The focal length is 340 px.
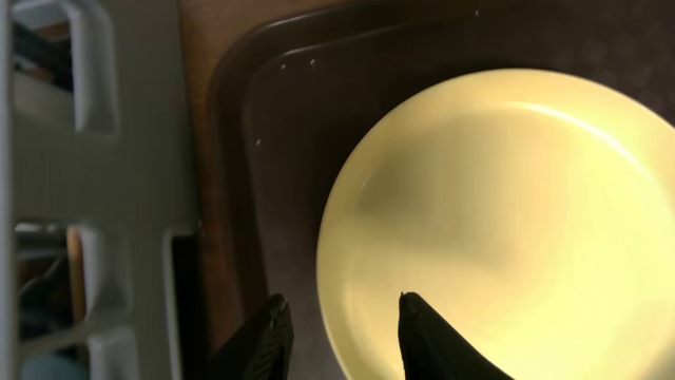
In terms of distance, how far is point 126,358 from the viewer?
0.417 ft

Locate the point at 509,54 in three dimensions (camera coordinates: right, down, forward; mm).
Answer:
(92, -74, 185)

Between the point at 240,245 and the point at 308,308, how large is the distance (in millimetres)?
49

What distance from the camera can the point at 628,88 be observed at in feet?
0.58

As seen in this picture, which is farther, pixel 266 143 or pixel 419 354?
pixel 266 143

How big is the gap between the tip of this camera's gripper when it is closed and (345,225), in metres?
0.08

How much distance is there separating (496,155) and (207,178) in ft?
0.51

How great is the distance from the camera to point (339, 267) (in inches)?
6.71

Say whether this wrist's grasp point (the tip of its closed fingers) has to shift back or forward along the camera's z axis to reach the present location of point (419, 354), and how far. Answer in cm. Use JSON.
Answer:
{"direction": "back", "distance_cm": 2.1}

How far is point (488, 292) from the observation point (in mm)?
168

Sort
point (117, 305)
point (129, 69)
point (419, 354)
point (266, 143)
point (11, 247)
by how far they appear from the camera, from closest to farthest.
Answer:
point (419, 354) → point (11, 247) → point (117, 305) → point (129, 69) → point (266, 143)

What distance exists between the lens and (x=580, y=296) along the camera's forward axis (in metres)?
0.16

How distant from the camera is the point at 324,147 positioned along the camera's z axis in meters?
0.19

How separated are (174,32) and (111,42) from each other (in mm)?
63

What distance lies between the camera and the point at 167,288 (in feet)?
0.50

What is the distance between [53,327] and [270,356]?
0.568ft

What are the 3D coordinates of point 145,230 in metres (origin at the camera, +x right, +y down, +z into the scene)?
(-0.084, 0.017, 0.147)

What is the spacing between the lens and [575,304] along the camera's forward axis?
0.537ft

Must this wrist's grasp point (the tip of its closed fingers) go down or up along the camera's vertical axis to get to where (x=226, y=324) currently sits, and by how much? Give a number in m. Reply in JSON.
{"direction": "down", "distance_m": 0.037}

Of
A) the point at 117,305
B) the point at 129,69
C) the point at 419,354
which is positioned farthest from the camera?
the point at 129,69

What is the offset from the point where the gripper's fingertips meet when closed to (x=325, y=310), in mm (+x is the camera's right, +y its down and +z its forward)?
(-6, 22, 64)

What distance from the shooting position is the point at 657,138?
0.16 meters

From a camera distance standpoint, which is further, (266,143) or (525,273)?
(266,143)

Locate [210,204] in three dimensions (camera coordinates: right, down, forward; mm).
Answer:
(-72, 8, 190)

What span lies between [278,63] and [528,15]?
0.466ft

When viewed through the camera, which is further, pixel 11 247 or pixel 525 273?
pixel 525 273

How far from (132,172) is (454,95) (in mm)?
151
